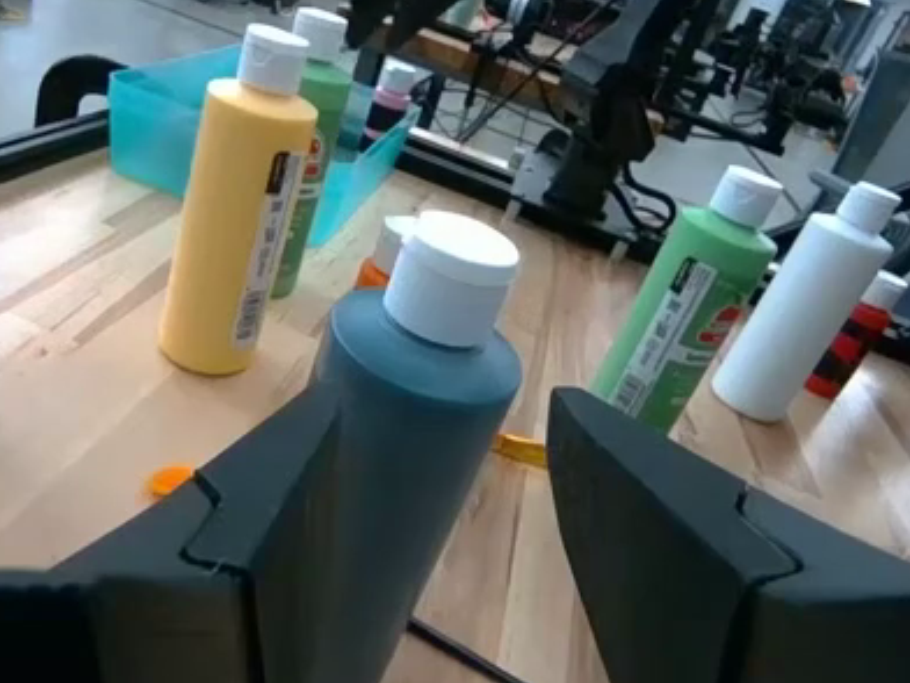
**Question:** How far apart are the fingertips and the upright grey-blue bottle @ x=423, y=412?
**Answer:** 60 millimetres.

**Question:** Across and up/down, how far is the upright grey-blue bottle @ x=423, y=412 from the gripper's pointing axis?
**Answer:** Left by 1 millimetre and down by 26 millimetres.

